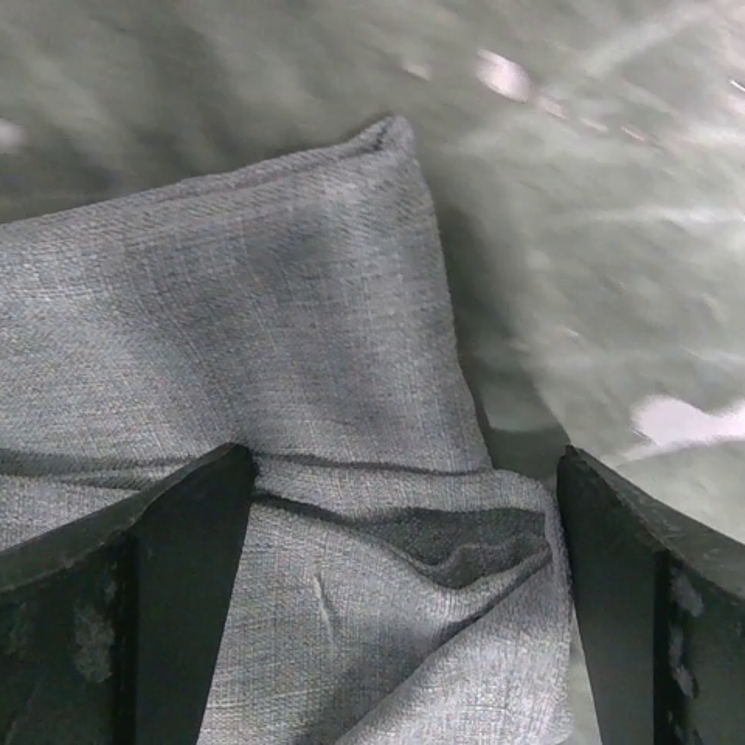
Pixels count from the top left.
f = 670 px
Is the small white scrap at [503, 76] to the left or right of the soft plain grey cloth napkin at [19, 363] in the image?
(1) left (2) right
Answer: 2
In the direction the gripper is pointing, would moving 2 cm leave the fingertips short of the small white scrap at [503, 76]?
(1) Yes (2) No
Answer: 1
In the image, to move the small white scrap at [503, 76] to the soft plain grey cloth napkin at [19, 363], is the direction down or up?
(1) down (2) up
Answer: 1
